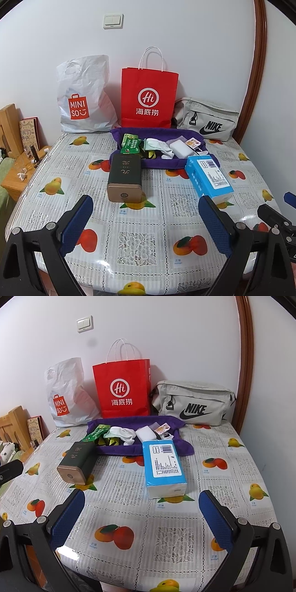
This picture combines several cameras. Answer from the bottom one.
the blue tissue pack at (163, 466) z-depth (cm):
32
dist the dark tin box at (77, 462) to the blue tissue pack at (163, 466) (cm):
22
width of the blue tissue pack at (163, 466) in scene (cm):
9
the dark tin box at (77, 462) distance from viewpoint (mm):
342
